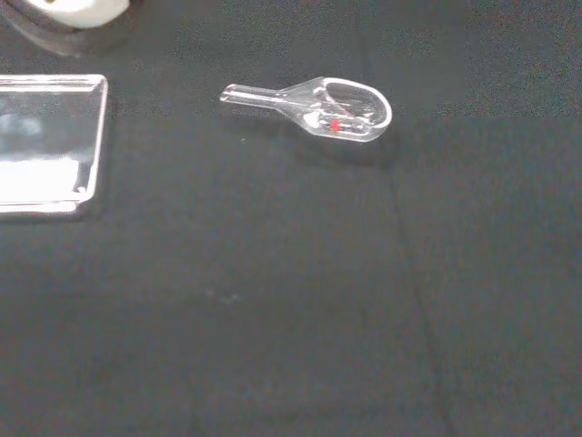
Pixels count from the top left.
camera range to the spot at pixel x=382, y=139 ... 36.1 cm.
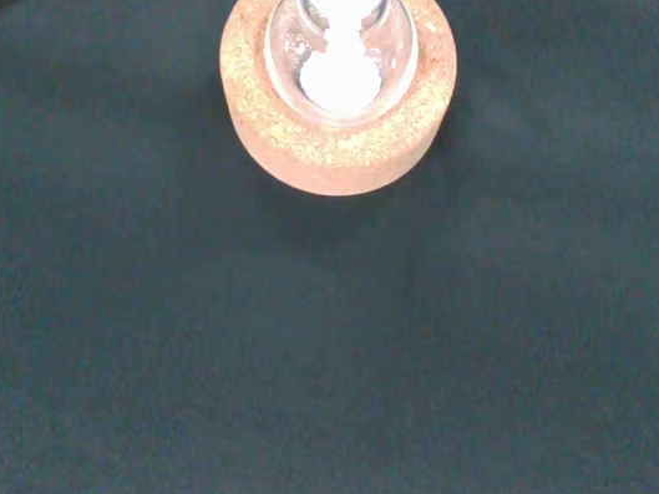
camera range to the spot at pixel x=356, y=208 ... 27.0 cm.
